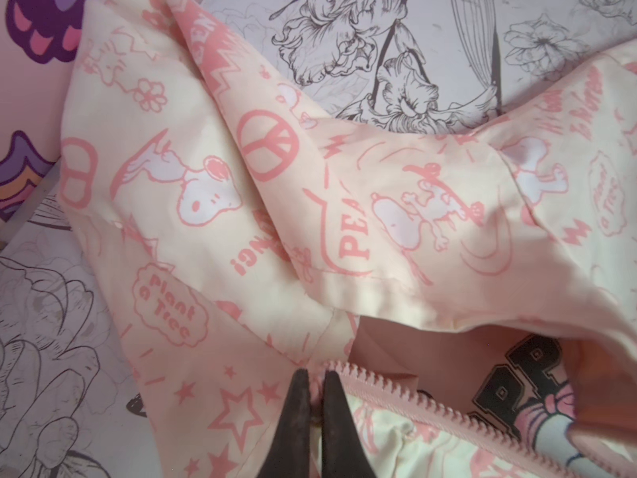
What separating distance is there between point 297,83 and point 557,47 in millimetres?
201

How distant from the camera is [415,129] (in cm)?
18.5

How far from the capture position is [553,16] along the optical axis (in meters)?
0.208

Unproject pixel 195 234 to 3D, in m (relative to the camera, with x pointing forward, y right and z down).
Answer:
(0.126, -0.058, -0.002)

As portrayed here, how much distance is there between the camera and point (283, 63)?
195mm

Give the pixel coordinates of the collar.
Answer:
(262, 343)

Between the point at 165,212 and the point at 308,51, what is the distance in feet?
0.501

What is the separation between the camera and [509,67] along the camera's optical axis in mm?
197

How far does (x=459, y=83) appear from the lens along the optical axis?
193 millimetres

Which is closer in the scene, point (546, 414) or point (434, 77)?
point (546, 414)

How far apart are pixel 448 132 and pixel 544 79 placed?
88mm

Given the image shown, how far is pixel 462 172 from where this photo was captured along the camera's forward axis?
0.140 metres

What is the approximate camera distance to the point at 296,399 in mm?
76

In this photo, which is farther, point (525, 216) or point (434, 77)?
point (434, 77)

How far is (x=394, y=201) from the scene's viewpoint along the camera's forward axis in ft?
0.442

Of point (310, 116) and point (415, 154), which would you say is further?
point (310, 116)

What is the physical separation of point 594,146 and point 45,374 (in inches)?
13.14

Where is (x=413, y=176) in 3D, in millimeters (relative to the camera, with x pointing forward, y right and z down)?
(140, 50, -31)
